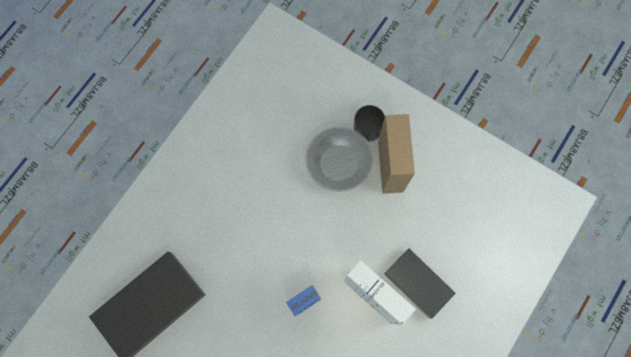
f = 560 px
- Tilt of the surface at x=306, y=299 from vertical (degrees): 90
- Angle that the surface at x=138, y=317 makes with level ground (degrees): 0
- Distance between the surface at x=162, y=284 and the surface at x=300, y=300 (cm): 24
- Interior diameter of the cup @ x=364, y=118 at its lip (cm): 5
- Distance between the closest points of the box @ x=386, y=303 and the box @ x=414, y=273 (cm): 2
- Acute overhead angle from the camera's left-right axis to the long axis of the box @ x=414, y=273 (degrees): 45
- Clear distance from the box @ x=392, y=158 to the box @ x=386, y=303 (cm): 15
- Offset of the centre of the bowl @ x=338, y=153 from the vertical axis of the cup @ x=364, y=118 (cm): 9
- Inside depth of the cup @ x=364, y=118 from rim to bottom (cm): 4
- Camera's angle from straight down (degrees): 14
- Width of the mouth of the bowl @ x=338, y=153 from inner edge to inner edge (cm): 12
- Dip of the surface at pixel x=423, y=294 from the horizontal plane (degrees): 0
